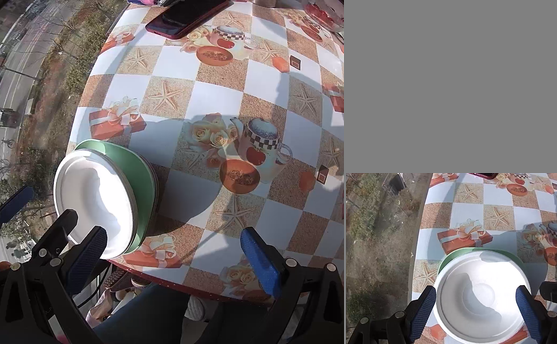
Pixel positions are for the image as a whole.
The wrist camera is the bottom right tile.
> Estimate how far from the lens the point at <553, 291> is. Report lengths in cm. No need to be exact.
9 centimeters
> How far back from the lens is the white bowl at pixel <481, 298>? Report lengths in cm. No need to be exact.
21 centimeters
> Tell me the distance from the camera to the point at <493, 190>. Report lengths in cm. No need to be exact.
27 centimeters
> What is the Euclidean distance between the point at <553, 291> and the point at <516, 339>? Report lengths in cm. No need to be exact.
17 centimeters
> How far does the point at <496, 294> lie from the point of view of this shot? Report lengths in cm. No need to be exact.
20 centimeters
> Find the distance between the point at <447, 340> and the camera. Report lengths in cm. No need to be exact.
22 centimeters
